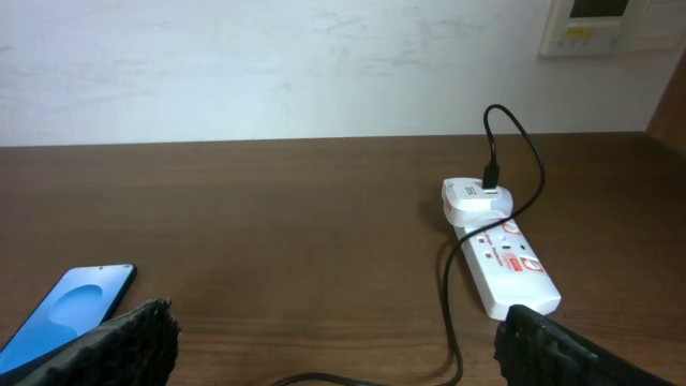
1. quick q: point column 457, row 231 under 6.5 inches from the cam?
no
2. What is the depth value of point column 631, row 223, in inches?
16.5 inches
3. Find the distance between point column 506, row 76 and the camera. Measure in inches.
22.7 inches
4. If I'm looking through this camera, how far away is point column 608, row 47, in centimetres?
54.1 centimetres
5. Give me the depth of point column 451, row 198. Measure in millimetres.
382 millimetres
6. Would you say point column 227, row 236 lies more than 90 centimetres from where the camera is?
no
